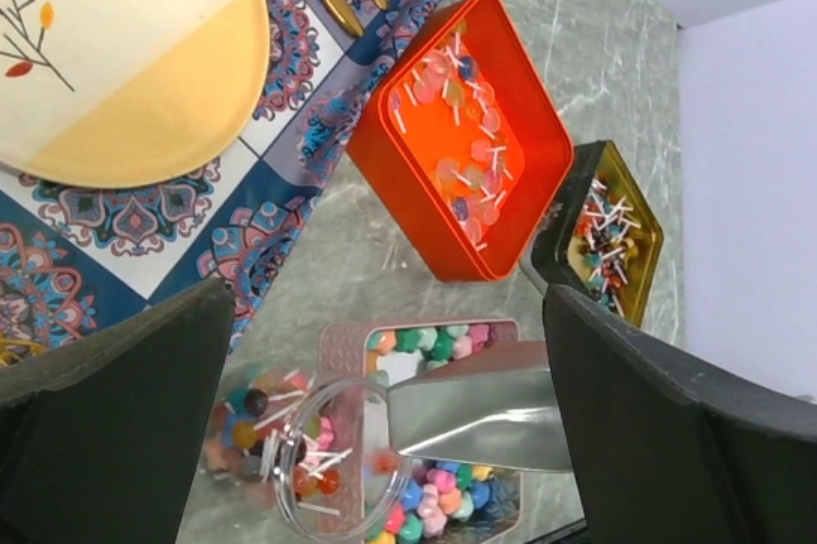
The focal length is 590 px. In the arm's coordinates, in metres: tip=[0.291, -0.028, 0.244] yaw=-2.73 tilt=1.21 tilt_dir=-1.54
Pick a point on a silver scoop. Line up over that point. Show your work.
Silver scoop: at (483, 409)
Going straight down, the gripper lands at: (100, 310)
Error right in the image ≈ 0.153 m
Error up in the image ≈ -0.049 m
Image right, in the arm's axes = (cos(yaw), sin(yaw)) = (cos(-2.73), sin(-2.73)) = (-0.916, -0.400)
Image up, in the arm's axes = (-sin(yaw), cos(yaw)) = (0.400, -0.916)
Move = error right × image right + error up × image up = 0.153 × (-0.916, -0.400) + (-0.049) × (0.400, -0.916) = (-0.160, -0.016) m
New position = tip + move = (0.291, -0.028) + (-0.160, -0.016) = (0.131, -0.044) m
Length of the move = √((-0.160)² + (-0.016)²) = 0.161 m
Lined up before the move (within 0.02 m)? 0.161 ≥ 0.02, so no
